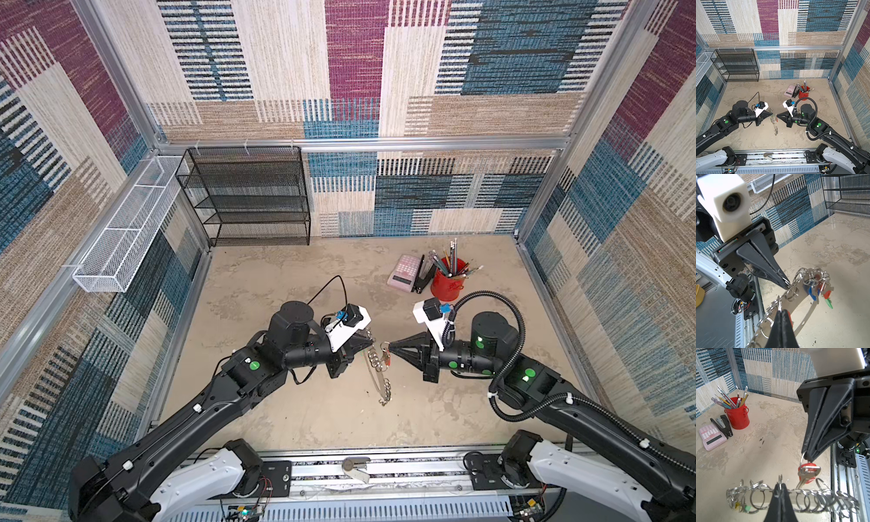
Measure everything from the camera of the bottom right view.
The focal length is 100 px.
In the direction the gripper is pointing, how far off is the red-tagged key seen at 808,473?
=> 0.5 in
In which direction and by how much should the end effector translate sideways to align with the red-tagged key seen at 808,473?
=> right: 1.2 in
